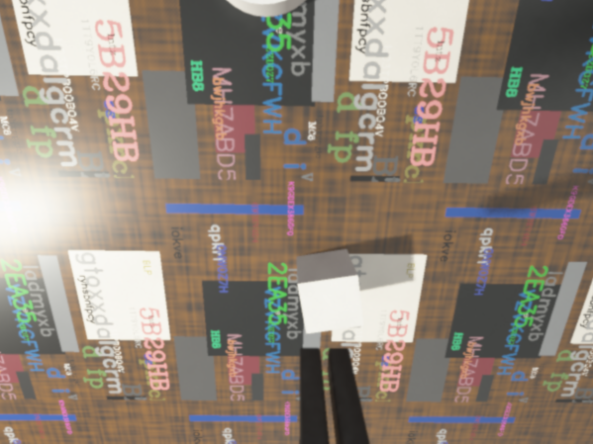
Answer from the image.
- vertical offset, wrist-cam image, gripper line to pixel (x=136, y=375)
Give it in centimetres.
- Down by 10.5 cm.
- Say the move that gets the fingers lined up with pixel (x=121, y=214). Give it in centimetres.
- Left by 12.6 cm; up by 2.8 cm.
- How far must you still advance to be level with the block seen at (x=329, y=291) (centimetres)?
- Approximately 6.1 cm.
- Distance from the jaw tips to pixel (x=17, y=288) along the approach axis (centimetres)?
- Approximately 9.0 cm.
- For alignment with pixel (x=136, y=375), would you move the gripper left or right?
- Left.
